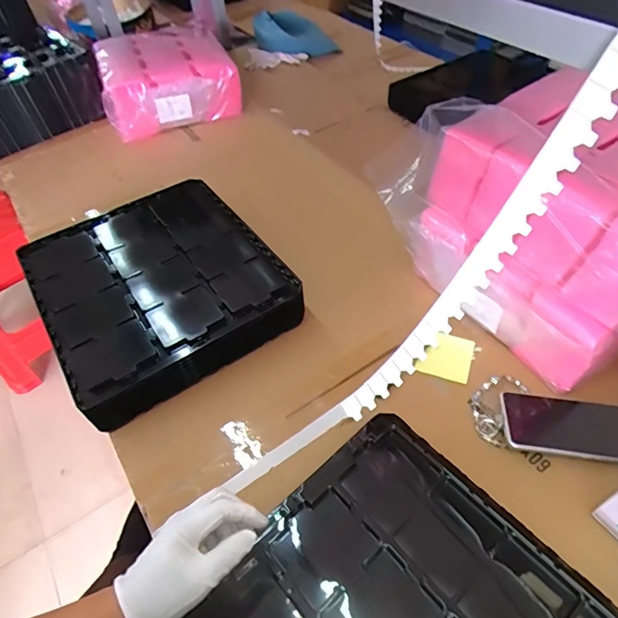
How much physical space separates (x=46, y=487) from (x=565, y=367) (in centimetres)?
136.9

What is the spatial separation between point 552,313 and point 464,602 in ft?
1.14

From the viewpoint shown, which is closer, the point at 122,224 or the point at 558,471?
the point at 558,471

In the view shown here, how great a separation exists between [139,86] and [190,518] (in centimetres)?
91.9

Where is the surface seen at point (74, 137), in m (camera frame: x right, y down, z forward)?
(-0.538, -0.394, 1.041)

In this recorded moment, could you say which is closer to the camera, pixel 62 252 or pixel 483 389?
pixel 483 389

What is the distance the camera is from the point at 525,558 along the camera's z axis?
46.4cm

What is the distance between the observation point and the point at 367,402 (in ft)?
1.65

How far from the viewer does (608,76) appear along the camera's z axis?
0.969 ft

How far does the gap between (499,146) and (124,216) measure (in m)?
0.61

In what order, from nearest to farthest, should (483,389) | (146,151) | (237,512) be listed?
(237,512) < (483,389) < (146,151)

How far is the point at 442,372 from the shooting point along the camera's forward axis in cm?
66.3

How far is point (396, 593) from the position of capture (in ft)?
1.50

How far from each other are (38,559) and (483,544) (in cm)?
118.9

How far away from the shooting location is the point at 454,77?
4.084 ft

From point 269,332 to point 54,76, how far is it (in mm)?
814

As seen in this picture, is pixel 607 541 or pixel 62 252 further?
pixel 62 252

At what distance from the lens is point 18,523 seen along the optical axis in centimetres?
132.7

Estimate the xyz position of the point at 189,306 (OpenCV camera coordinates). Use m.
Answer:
(-0.178, -0.003, 0.677)

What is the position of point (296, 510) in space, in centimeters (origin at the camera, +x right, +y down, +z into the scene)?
(-1.4, 22.9, 51.5)

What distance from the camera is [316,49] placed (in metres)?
1.41

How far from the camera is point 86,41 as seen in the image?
4.180 feet

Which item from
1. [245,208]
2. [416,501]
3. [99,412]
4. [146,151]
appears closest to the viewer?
[416,501]
